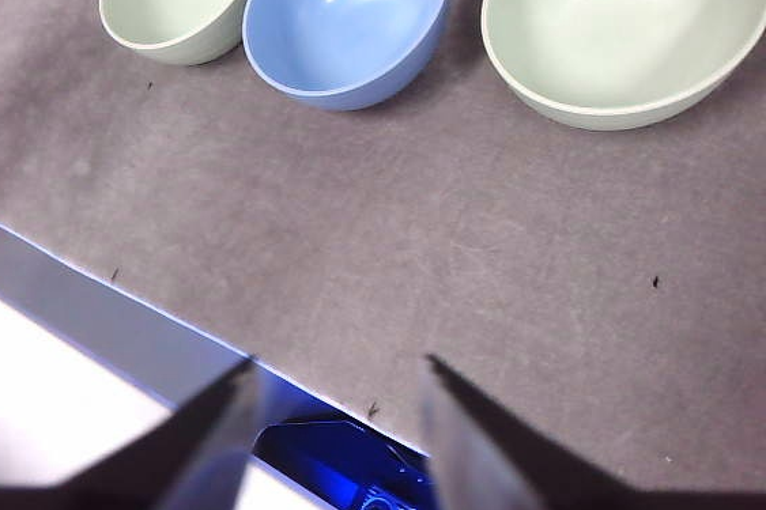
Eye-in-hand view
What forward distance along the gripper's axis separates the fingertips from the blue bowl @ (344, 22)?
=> 13.7 in
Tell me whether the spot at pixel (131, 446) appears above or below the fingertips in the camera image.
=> below
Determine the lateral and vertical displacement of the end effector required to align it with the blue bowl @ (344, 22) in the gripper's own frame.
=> 0.1 in right, 2.6 in up
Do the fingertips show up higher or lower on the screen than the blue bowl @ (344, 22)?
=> lower
